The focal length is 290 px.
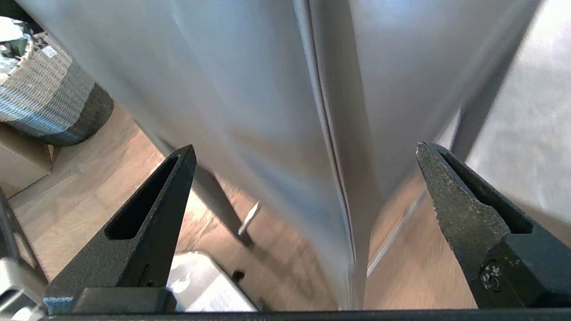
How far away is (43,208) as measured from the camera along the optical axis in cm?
114.1

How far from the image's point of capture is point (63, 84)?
1.107 m

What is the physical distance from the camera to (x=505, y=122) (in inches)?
34.05

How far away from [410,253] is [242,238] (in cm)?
43.2

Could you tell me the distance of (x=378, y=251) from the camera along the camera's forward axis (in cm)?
73.9

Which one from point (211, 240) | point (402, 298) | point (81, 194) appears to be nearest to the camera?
point (402, 298)

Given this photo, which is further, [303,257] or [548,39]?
[548,39]

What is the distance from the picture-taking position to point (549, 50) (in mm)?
984

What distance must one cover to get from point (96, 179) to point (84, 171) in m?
0.091

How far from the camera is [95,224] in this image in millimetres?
1026

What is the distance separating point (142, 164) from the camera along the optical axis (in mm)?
1108

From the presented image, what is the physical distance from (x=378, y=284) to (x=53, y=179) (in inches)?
52.63

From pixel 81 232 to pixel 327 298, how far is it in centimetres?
88.7

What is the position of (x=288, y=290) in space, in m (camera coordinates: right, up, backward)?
(0.005, -0.325, -0.734)

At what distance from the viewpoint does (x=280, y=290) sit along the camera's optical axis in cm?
74.0

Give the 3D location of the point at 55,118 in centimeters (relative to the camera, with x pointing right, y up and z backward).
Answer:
(-88.7, 17.0, -110.5)

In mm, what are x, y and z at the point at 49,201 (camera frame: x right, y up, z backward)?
(-953, -154, -1155)

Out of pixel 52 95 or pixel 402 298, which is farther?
pixel 52 95

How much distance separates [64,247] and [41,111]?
0.496m

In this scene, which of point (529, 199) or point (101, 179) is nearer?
point (529, 199)

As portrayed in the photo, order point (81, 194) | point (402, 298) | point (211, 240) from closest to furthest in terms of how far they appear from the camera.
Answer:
point (402, 298) < point (211, 240) < point (81, 194)

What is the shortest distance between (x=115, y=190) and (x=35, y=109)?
15.53 inches

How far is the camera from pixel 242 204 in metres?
0.908
